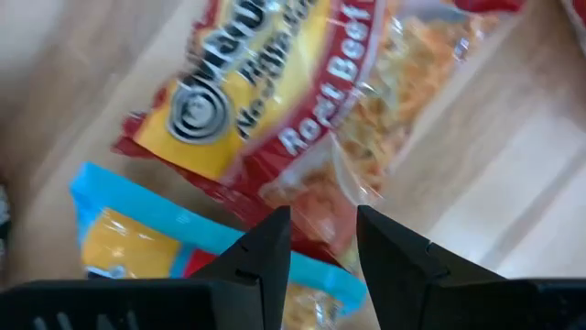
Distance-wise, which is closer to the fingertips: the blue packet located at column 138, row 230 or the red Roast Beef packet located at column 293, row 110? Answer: red Roast Beef packet
